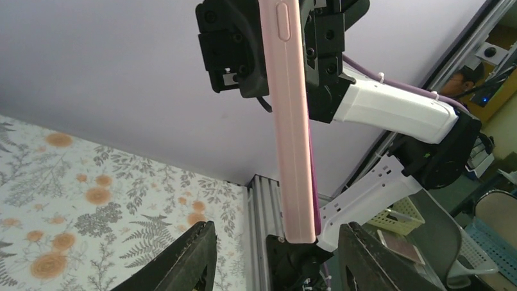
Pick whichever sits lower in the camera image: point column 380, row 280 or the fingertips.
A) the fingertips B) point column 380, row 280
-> B
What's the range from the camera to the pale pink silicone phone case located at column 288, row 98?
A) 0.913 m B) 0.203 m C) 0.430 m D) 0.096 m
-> D
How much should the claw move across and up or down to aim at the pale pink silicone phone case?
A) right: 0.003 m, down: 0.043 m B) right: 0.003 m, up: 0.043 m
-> B
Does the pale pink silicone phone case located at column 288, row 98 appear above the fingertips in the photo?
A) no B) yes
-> B
